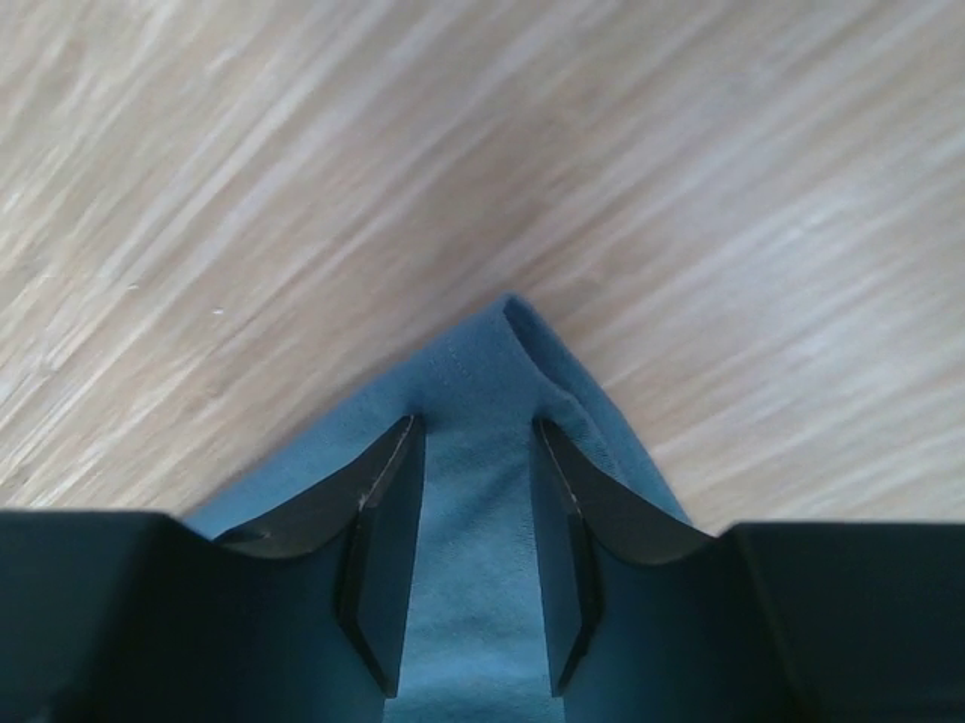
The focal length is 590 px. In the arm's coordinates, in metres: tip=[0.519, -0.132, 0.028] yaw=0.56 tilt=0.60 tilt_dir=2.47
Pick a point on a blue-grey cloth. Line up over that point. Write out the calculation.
Blue-grey cloth: at (498, 372)
Spot straight below the gripper: (476, 426)
Gap right in the image ≈ 0.005 m
Gap up in the image ≈ 0.016 m
Image right, in the arm's axes = (cos(yaw), sin(yaw)) = (cos(0.56), sin(0.56)) = (0.847, 0.531)
Image up, in the arm's axes = (-sin(yaw), cos(yaw)) = (-0.531, 0.847)
Move = gap right × image right + gap up × image up = 0.005 × (0.847, 0.531) + 0.016 × (-0.531, 0.847) = (-0.004, 0.016) m
New position = tip + move = (0.519, -0.132) + (-0.004, 0.016) = (0.515, -0.116) m
Length of the move = √((-0.004)² + 0.016²) = 0.016 m
Lined up before the move (within 0.02 m)? 0.016 < 0.02, so yes
